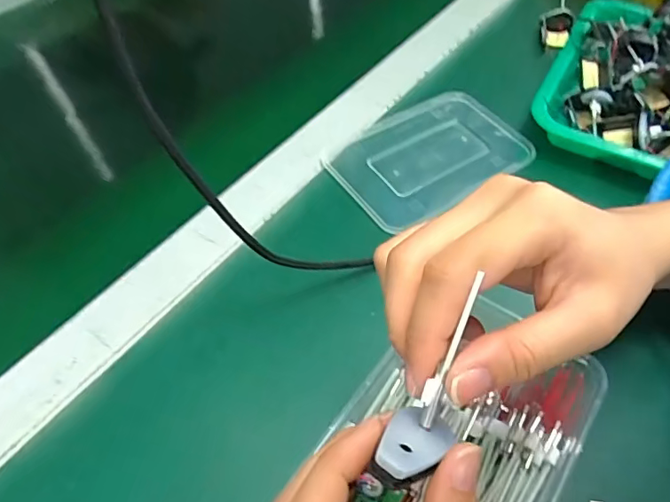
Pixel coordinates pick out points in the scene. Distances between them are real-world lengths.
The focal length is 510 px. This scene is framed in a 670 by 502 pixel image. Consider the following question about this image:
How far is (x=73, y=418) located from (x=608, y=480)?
0.319m

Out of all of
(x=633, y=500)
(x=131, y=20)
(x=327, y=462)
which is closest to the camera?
(x=327, y=462)

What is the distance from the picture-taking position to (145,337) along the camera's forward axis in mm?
363

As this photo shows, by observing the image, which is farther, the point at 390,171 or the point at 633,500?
the point at 390,171

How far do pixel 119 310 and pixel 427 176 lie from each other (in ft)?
0.828

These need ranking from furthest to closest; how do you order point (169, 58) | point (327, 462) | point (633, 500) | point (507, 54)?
point (169, 58) → point (507, 54) → point (633, 500) → point (327, 462)

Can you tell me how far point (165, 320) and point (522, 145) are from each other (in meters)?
0.329

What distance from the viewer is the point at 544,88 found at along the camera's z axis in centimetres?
44.8

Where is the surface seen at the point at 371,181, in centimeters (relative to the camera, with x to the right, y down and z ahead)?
(3.4, -5.7, 43.2)

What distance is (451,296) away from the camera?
16.3 centimetres

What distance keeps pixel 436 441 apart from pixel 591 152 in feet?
1.145

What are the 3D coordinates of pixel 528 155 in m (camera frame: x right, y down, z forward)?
(0.176, -0.085, 0.442)

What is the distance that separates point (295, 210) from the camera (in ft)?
1.378

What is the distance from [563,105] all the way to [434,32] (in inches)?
7.67

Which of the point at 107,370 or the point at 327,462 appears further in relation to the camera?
the point at 107,370

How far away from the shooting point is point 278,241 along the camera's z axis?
1.346ft

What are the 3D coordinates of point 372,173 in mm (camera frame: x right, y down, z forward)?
(35, -65, 437)

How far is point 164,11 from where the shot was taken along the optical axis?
93.7 cm

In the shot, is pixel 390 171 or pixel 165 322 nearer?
pixel 165 322

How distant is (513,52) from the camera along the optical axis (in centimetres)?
54.3

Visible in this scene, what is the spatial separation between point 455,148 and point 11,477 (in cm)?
38.8

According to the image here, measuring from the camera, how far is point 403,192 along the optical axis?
423 millimetres

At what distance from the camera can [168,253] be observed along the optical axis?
40.1 cm
